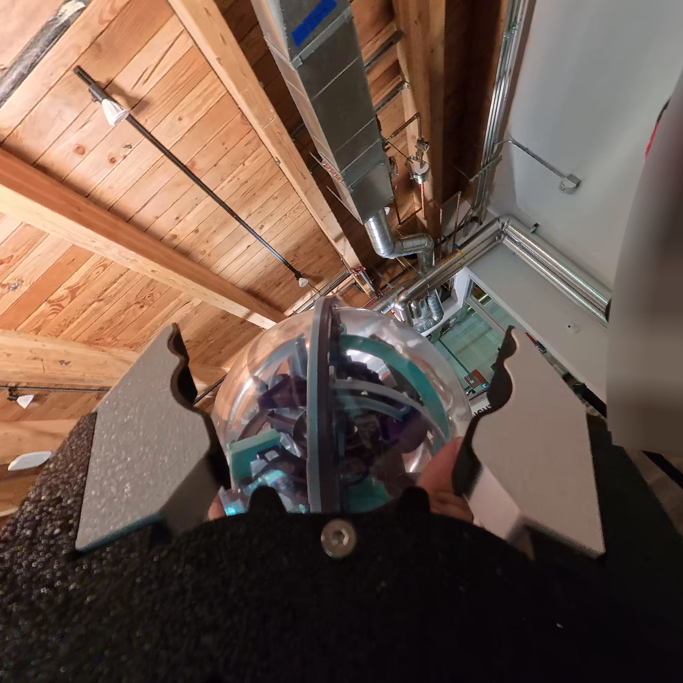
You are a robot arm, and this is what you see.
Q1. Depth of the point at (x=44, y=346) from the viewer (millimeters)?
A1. 2308

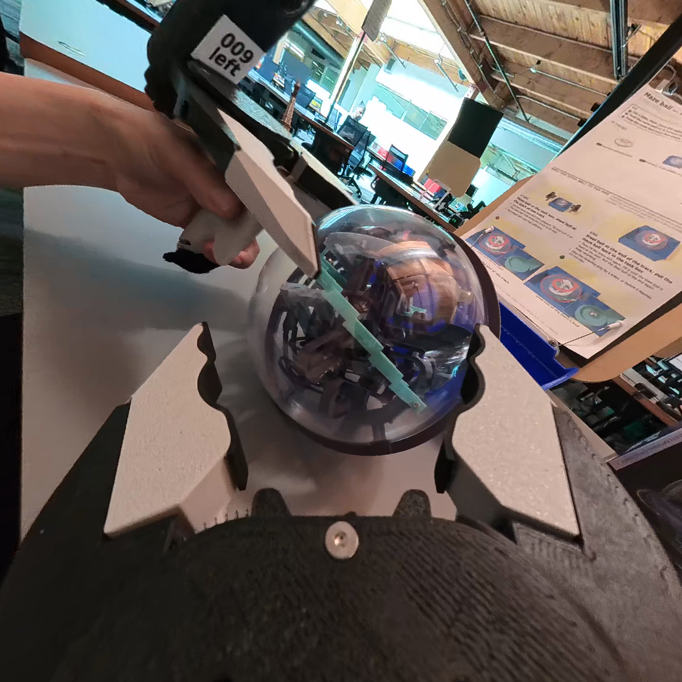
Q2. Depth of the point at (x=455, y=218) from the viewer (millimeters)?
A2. 1914

